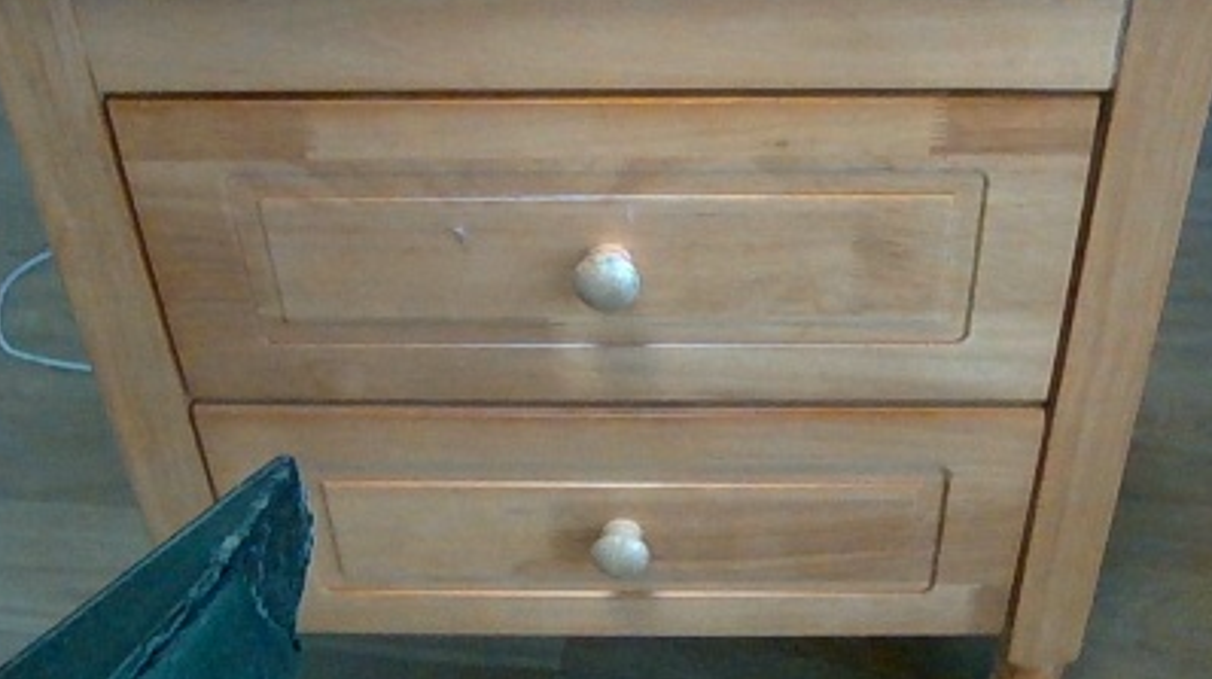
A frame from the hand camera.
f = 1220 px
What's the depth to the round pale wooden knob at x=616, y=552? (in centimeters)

about 54.7 centimeters

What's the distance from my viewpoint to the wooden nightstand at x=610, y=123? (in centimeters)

about 44.8 centimeters

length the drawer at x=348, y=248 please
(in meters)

about 0.365 meters

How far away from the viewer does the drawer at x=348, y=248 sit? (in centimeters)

about 47.8 centimeters

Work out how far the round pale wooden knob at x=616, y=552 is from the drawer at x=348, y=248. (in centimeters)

about 18.6 centimeters

